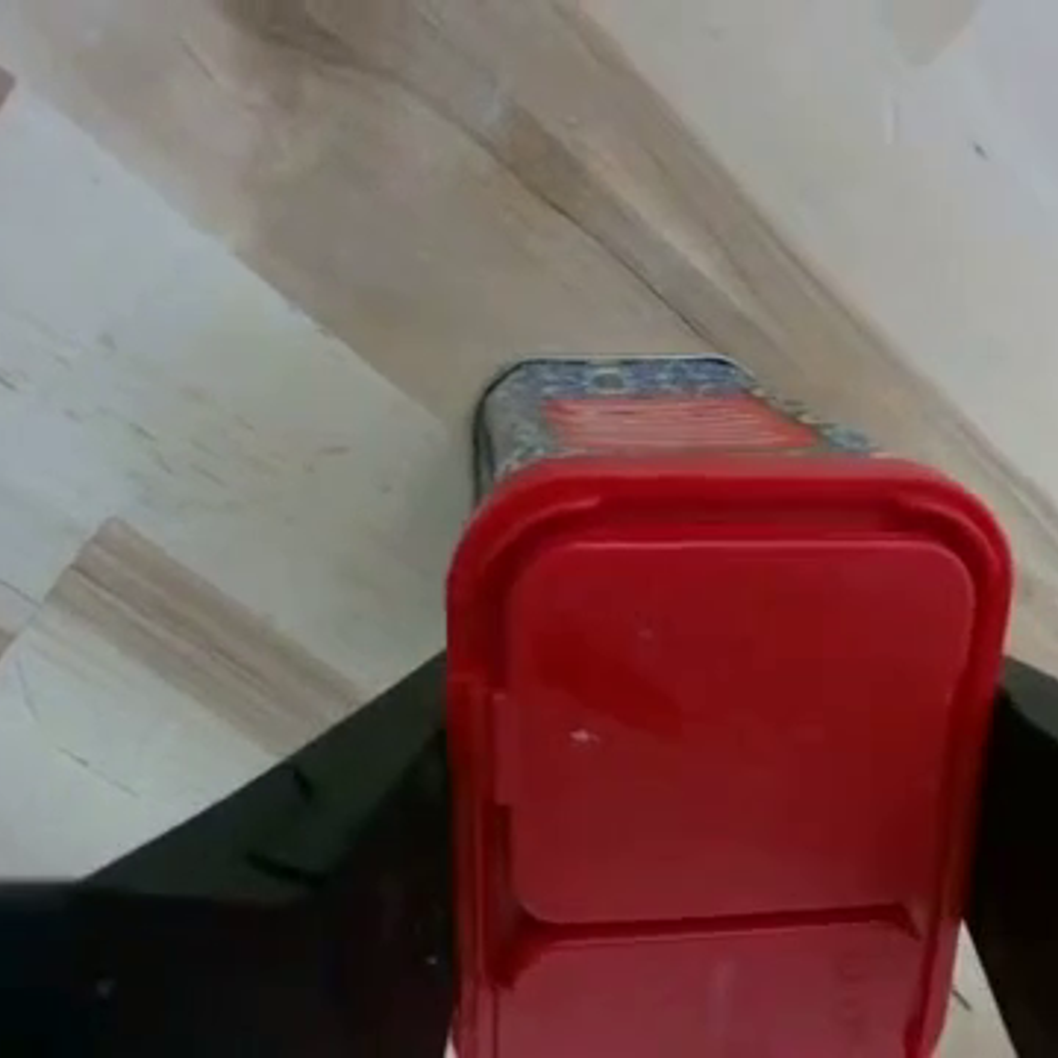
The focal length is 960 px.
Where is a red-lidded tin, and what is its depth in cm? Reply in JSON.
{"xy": [730, 601], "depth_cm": 7.5}
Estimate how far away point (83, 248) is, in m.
0.137
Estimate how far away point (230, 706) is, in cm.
15.8
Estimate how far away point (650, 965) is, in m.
0.084
